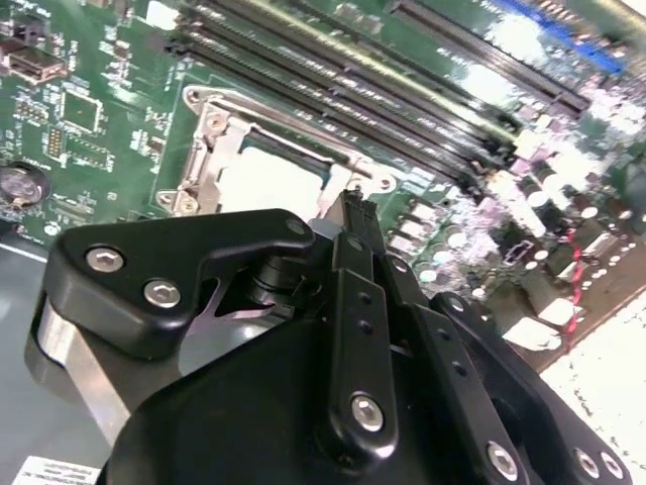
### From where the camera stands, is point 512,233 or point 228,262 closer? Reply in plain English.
Between point 512,233 and point 228,262, the one that comes first in depth is point 228,262.

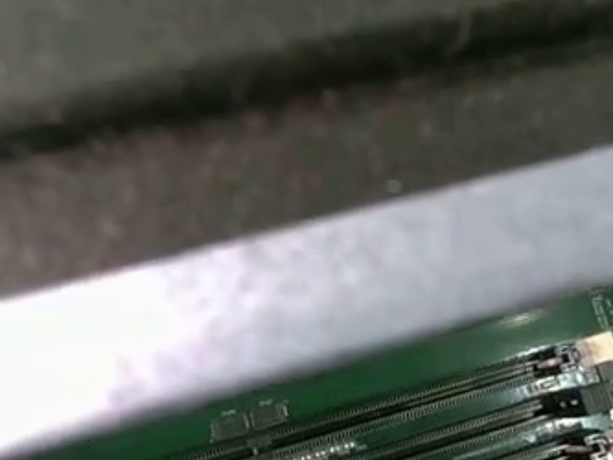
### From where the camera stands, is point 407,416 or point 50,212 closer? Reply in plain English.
Between point 407,416 and point 50,212, the one that comes first in depth is point 50,212.

